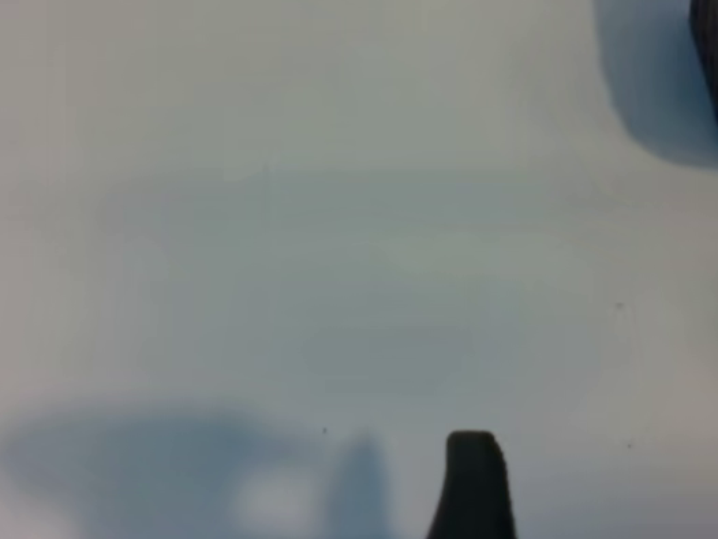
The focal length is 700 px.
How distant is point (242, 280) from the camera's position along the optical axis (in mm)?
318

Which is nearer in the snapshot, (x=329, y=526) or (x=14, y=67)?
(x=329, y=526)

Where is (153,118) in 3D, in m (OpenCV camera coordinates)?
(-0.104, -0.077, 0.359)

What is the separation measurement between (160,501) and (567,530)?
0.155 metres

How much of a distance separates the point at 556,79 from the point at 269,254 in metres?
0.179

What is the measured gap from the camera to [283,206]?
1.098ft

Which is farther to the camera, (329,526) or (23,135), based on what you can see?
(23,135)

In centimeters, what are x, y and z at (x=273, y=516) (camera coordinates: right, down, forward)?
(-3.2, 9.4, 27.4)

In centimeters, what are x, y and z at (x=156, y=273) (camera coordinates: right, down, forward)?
(-9.1, 0.2, 32.0)

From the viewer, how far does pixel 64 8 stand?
0.394 meters

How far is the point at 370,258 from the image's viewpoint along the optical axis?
0.322m

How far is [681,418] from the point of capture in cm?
28.8

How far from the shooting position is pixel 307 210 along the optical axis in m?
0.334

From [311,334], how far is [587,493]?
127 mm

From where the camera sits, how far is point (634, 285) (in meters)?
0.314

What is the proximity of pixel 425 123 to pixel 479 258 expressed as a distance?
0.265 ft

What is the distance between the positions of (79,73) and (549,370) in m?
0.280

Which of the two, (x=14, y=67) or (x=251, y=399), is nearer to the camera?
(x=251, y=399)

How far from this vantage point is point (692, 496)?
0.274 m

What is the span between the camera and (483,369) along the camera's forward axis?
0.977 ft

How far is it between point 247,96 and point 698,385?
0.828 ft
